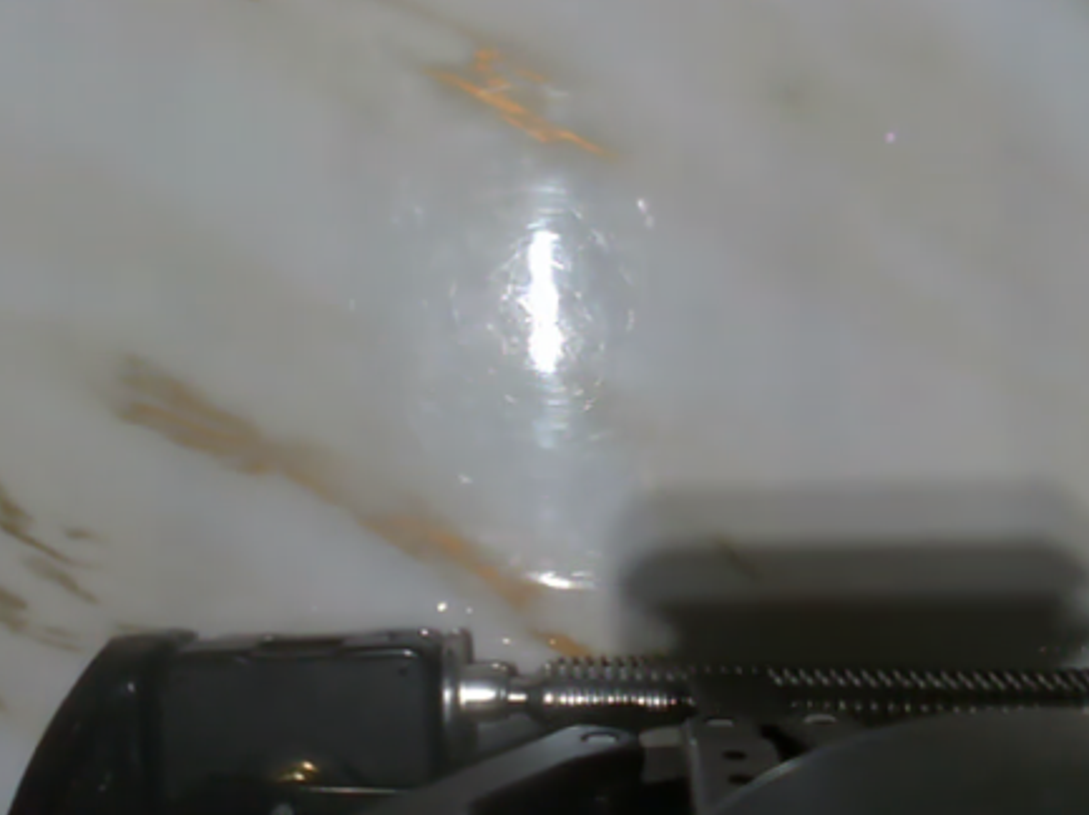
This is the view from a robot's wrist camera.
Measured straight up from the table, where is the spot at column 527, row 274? approx. 0.0 centimetres
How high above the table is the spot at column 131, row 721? approx. 2.4 centimetres
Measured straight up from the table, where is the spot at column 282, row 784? approx. 2.8 centimetres
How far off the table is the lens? approx. 24.1 centimetres
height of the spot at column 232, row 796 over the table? approx. 2.7 centimetres
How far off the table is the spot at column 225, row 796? approx. 2.7 centimetres
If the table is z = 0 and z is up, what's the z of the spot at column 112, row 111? approx. 0.0 centimetres
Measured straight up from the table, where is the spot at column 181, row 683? approx. 2.4 centimetres
